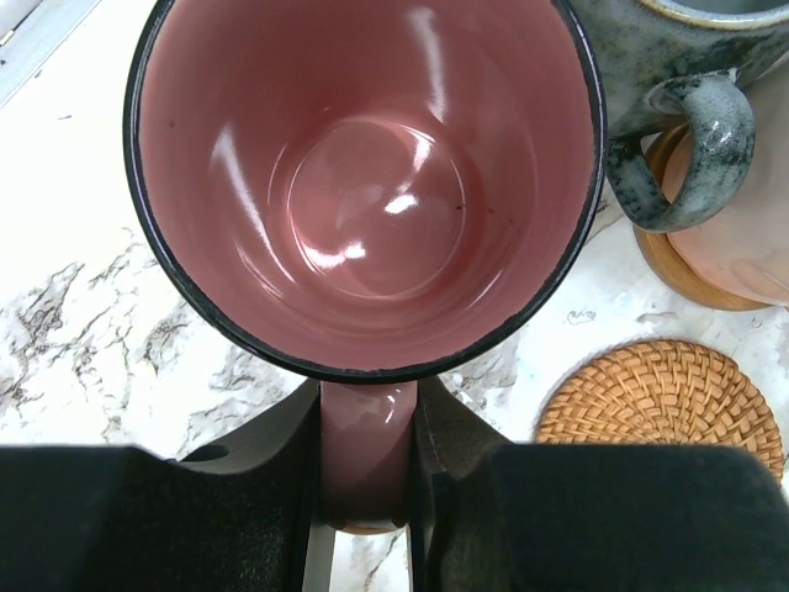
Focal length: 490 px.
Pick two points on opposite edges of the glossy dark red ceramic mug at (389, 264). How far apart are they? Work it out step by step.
Real size ~ 7.0 cm
Edges: (162, 264), (570, 264)
Size in pixels = 570 - 162 = 408 px
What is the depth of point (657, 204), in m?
0.16
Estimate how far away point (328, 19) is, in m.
0.10
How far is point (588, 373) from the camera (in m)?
0.21
